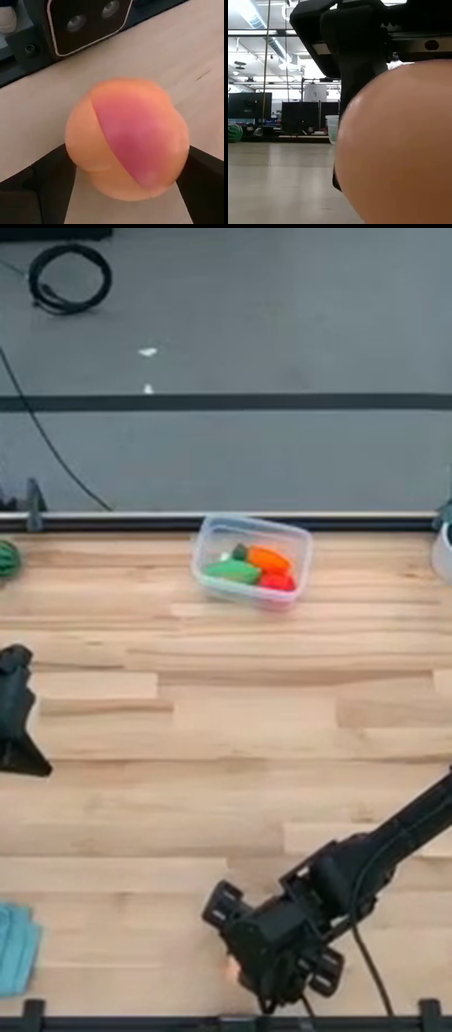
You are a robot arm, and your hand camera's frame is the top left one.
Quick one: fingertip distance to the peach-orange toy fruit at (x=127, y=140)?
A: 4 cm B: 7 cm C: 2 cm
A
